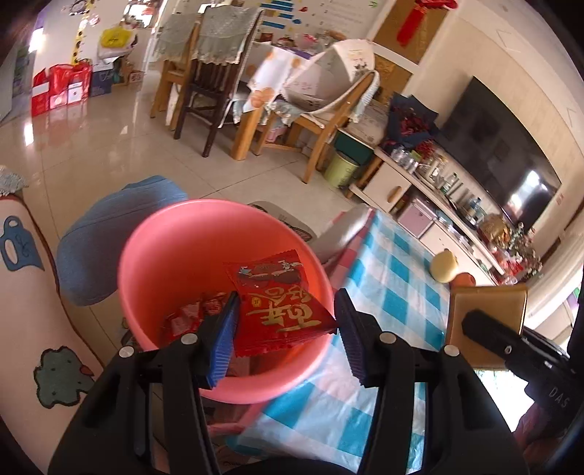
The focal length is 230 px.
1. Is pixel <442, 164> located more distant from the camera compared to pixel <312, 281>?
yes
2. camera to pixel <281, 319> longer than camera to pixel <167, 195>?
no
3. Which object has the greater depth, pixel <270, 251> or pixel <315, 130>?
pixel <315, 130>
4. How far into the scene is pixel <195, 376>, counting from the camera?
61 mm
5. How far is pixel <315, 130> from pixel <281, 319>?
1398 mm
